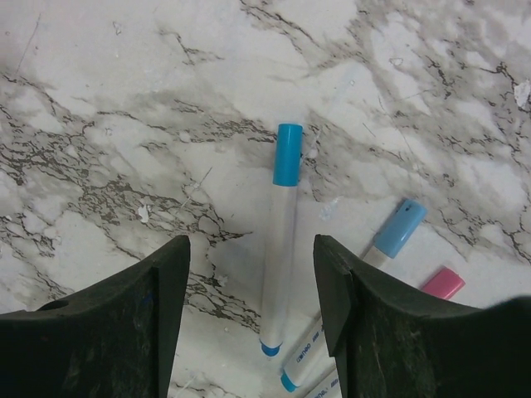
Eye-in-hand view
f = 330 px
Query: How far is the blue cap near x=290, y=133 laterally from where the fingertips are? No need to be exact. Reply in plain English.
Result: Around 2 cm to the right.
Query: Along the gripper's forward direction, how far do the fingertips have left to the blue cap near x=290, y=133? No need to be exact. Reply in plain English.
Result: Roughly 4 cm ahead of the tips.
